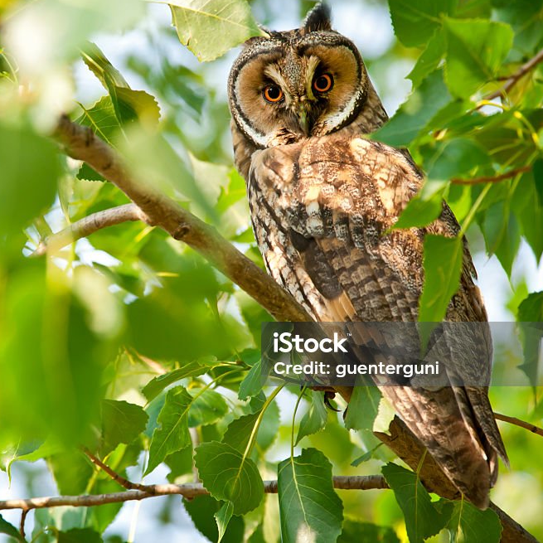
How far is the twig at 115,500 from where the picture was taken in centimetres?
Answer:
Estimated at 62.3 cm.
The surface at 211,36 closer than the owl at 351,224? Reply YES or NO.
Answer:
YES
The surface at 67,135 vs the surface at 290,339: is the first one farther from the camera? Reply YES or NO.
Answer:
NO
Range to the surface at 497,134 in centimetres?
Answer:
44.2 cm or so.
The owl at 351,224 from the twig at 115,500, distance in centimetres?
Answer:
Looks like 21.3 cm.
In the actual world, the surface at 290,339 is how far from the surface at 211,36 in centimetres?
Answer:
Close to 16.1 cm.
